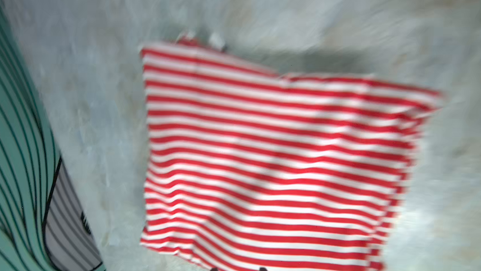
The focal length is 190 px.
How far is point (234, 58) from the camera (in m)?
0.160
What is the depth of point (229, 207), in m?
0.186
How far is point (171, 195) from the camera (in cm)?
19.1
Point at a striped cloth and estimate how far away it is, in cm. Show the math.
Position in the image: (281, 156)
Opposite edges: (150, 149), (398, 205)
Span in pixels = √((398 - 150)² + (205 - 149)²) = 254 px
True span ≈ 23.6 cm
Depth = focal length · true span / span in pixels = 190 · 23.6 / 254 = 17.7 cm
